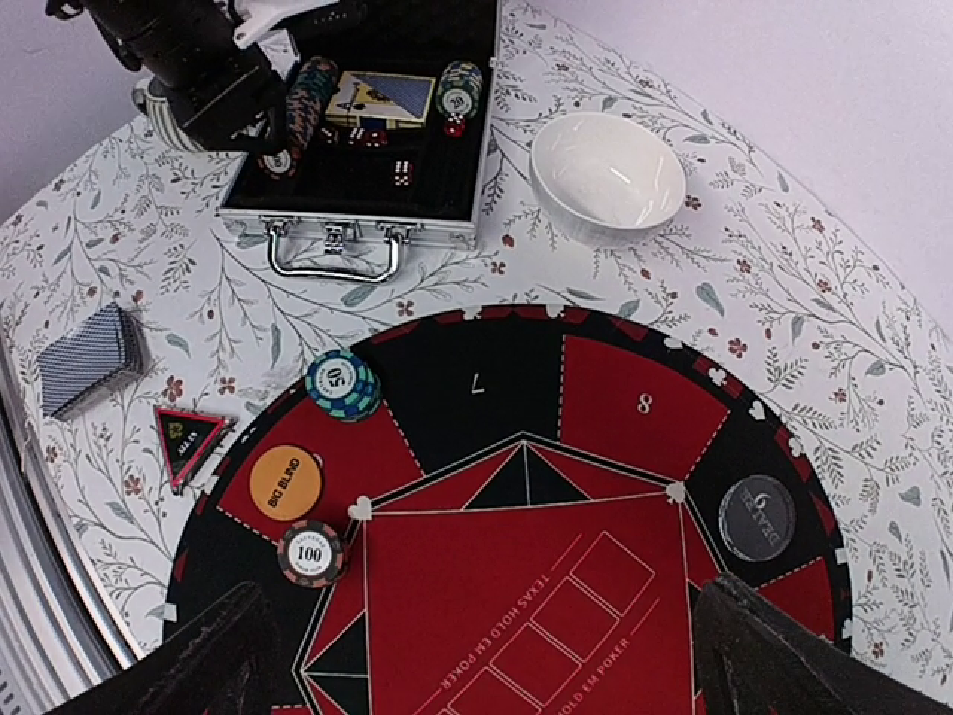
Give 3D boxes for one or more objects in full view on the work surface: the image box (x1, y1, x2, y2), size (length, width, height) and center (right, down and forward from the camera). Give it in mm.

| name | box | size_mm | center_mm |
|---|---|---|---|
| white bowl | [530, 112, 686, 247] | [119, 115, 65] | [95, -125, 366] |

